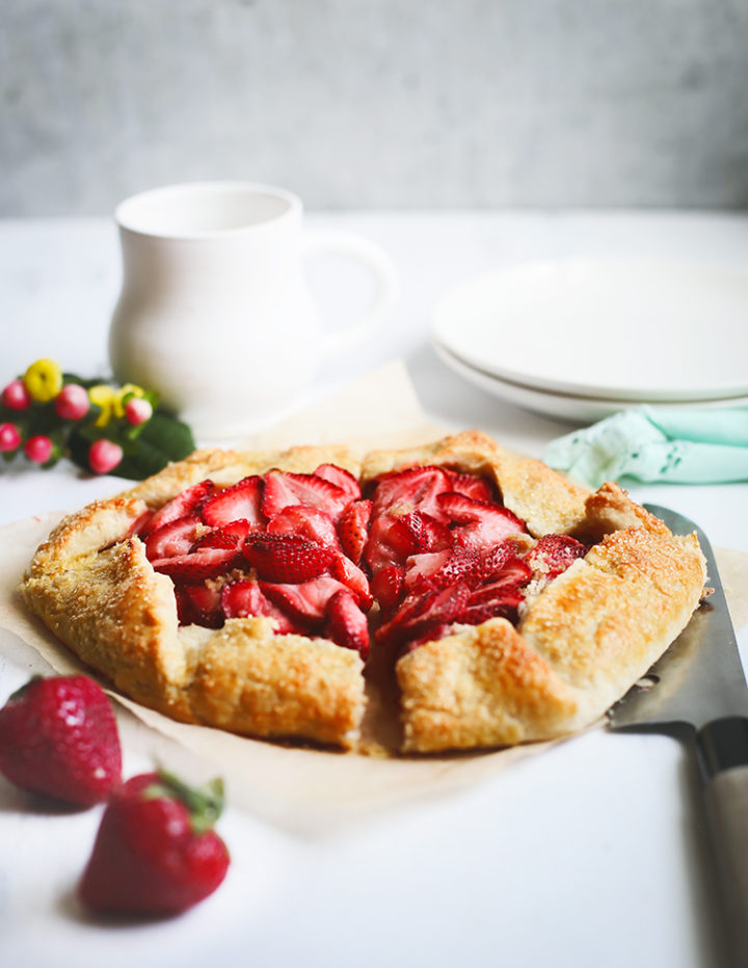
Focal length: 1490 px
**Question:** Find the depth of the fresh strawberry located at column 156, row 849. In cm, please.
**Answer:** 38.6 centimeters

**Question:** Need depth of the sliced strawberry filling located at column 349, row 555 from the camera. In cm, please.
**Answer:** 50.6 centimeters

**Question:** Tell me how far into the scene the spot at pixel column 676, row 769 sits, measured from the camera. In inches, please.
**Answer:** 17.2 inches

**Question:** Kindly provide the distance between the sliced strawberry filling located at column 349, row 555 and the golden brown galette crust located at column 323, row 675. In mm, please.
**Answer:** 71 millimeters

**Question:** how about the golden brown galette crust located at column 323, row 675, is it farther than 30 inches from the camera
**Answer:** No

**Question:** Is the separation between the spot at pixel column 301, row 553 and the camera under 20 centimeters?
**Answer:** No

